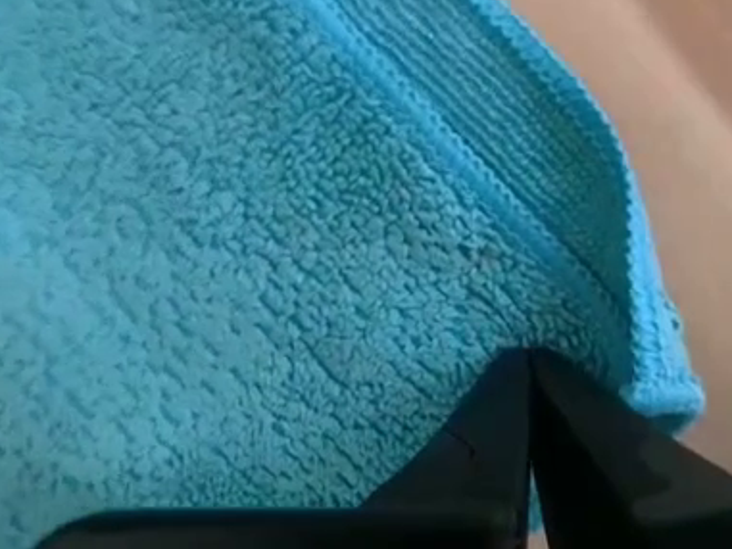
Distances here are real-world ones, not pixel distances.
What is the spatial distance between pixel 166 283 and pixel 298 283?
0.081 ft

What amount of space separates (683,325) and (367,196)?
2.32 inches

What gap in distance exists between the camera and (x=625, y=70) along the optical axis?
0.320 ft

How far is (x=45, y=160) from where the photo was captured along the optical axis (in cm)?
12.4

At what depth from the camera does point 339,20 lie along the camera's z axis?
0.109 m

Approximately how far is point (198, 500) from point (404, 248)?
0.195ft

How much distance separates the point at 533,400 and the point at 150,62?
3.47 inches

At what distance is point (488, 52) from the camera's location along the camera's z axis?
103 millimetres

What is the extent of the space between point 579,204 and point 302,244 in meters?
0.048

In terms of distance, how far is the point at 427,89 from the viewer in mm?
106

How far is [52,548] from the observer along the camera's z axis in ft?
0.129

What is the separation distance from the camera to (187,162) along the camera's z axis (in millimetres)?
117

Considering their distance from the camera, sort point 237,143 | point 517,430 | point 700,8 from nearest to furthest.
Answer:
point 517,430, point 700,8, point 237,143

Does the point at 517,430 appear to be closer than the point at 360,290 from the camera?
Yes

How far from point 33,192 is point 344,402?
6.9 centimetres

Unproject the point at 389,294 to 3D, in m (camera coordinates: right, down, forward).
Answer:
(0.004, 0.004, 0.109)

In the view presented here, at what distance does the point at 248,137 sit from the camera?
0.374 ft

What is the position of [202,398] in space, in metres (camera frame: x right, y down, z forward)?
(-0.029, 0.022, 0.119)

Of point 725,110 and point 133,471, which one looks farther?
point 133,471

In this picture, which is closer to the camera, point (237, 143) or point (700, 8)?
point (700, 8)

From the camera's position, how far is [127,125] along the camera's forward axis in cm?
11.9

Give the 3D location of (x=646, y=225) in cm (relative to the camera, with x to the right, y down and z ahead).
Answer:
(4.7, -0.8, 9.9)

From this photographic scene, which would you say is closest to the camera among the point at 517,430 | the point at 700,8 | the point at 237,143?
the point at 517,430
